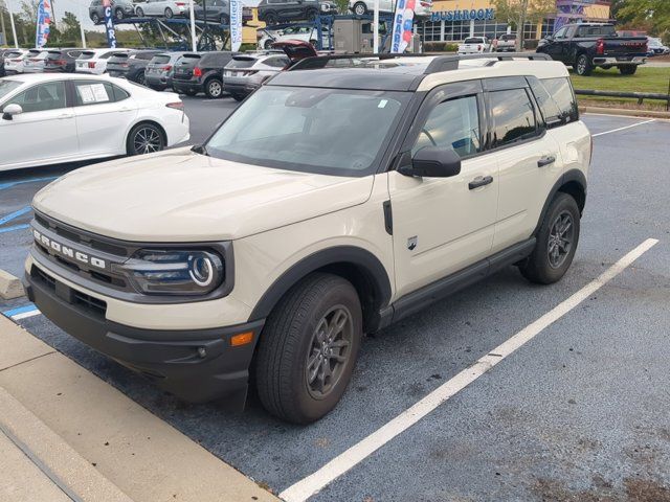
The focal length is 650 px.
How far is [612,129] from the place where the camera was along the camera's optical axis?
48.0ft

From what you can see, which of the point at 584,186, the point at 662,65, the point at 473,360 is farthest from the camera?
the point at 662,65

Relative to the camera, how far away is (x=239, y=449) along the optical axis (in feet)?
10.5

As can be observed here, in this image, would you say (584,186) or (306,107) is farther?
(584,186)

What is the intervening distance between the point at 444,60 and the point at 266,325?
2196mm

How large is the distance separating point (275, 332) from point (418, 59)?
2.65m

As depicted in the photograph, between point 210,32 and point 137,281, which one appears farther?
point 210,32

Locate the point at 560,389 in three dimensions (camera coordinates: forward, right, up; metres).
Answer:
(3.78, 1.31, -0.81)

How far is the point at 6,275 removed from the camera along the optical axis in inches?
202

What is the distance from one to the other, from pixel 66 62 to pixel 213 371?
91.1ft

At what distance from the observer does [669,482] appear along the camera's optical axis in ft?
9.73

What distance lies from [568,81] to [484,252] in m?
2.09

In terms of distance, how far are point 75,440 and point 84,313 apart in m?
0.66

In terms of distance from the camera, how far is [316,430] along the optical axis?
3.38 m

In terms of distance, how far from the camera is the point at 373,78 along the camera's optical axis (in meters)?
4.09

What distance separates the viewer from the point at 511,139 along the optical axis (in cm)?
465

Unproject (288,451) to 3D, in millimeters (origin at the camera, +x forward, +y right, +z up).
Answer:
(3193, -229, -985)

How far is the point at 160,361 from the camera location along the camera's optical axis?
2.85m

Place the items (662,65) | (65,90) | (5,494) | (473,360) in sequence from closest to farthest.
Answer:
(5,494) < (473,360) < (65,90) < (662,65)

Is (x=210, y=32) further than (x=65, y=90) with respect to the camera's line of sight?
Yes

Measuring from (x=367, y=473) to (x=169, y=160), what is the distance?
2277mm

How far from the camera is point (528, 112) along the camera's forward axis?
4.90 m

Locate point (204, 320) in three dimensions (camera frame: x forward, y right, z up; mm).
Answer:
(2816, -565, -302)
